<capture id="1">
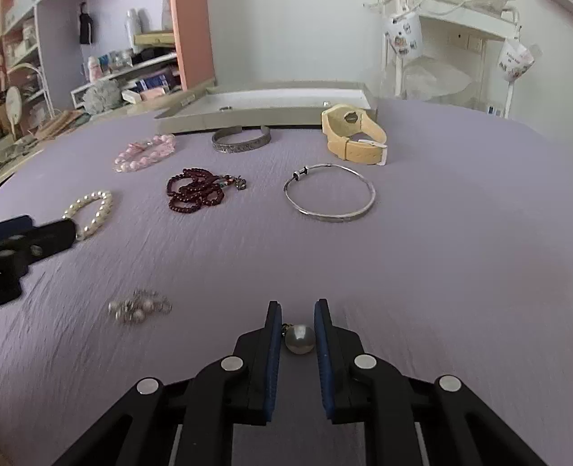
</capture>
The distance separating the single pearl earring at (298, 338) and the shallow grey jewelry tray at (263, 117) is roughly 27.1 cm.
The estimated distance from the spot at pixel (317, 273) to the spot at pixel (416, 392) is 9.3 cm.
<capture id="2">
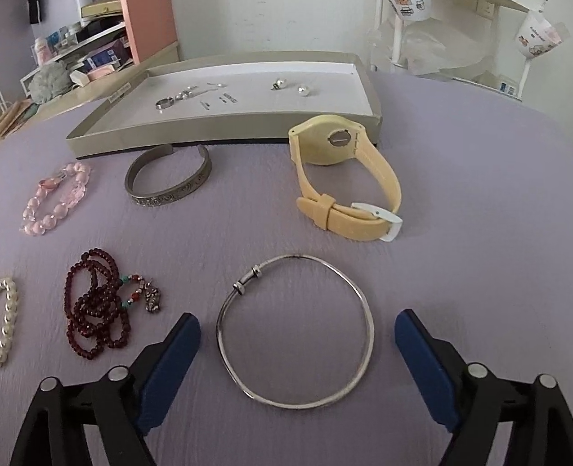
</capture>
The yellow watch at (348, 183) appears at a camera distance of 17.4 cm.
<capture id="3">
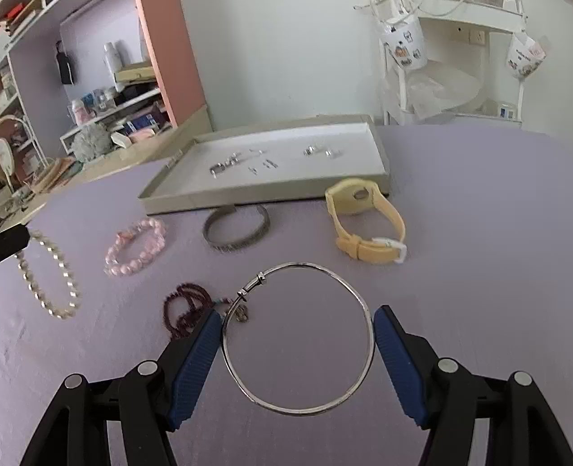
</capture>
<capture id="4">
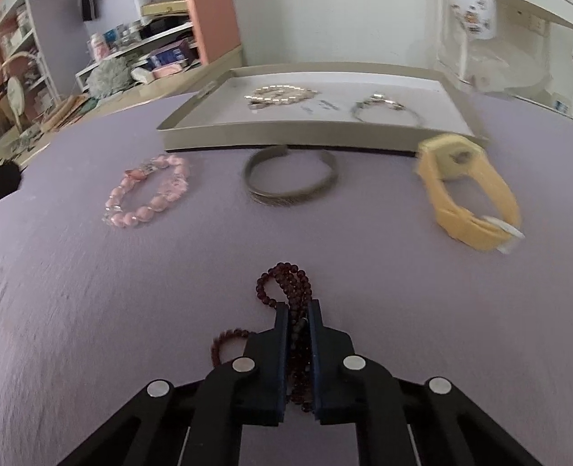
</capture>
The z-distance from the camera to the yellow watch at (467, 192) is 16.8 cm.
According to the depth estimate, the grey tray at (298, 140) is 21.3 cm from the camera.
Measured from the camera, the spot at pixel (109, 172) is 25.7 cm away.
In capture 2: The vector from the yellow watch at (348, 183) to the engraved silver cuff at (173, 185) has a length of 11.9 cm.
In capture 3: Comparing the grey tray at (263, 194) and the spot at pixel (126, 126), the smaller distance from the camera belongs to the grey tray at (263, 194).
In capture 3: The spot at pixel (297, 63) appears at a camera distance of 75.5 cm.
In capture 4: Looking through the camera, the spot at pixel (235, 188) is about 19.9 cm away.
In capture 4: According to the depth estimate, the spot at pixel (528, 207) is 15.1 cm from the camera.
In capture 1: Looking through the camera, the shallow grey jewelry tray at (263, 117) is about 31.2 cm away.
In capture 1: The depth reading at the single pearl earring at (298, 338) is 11.7 cm.
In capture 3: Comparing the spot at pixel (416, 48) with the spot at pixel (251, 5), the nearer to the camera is the spot at pixel (416, 48).
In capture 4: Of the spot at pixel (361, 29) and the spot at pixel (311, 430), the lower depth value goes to the spot at pixel (311, 430).
